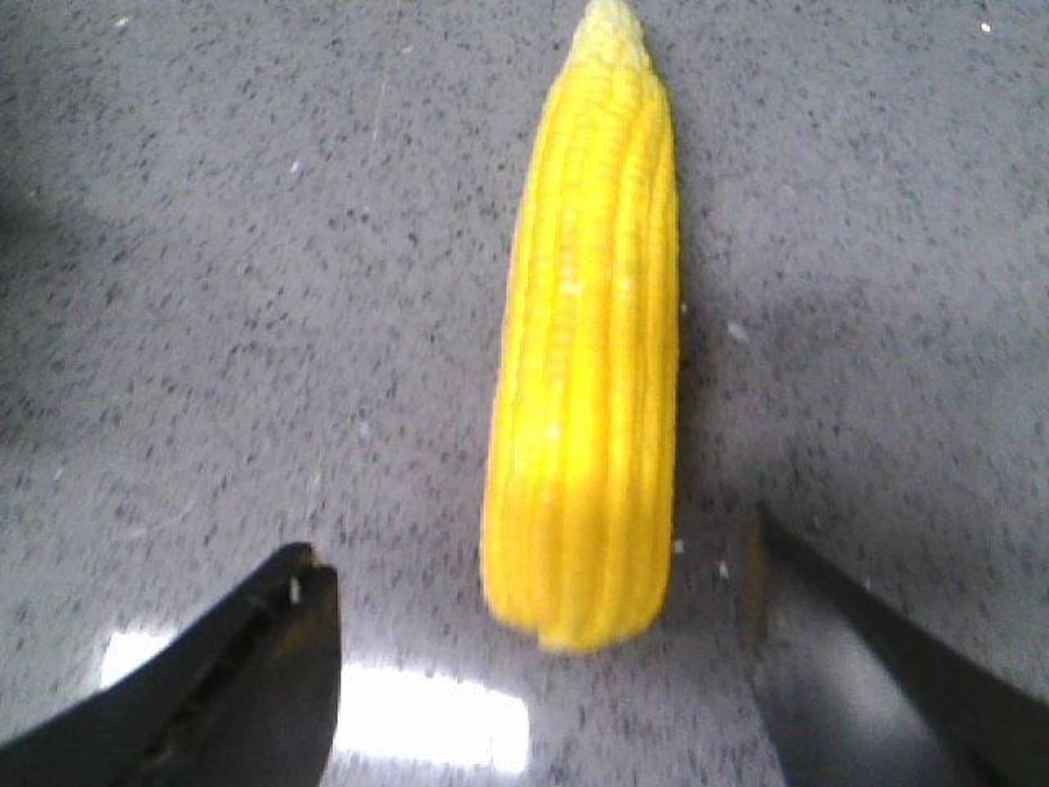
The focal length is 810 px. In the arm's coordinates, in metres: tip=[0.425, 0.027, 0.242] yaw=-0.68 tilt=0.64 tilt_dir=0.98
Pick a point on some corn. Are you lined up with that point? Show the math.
Corn: pixel (581, 451)
Where the gripper would land if lowered straight down: (562, 598)
Offset right in the picture: about 0.006 m
Offset up in the picture: about 0.034 m
Picture right, in the arm's axes = (cos(yaw), sin(yaw)) = (cos(-0.68), sin(-0.68)) = (0.778, -0.629)
Picture up, in the arm's axes = (-sin(yaw), cos(yaw)) = (0.629, 0.778)
Move = offset right * picture right + offset up * picture up = 0.006 * (0.778, -0.629) + 0.034 * (0.629, 0.778) = (0.026, 0.023) m
New position = tip + move = (0.425, 0.027) + (0.026, 0.023) = (0.451, 0.050) m
Distance to move = sqrt(0.026^2 + 0.023^2) = 0.035 m
Lined up (within 0.02 m)? 0.035 >= 0.02, so no
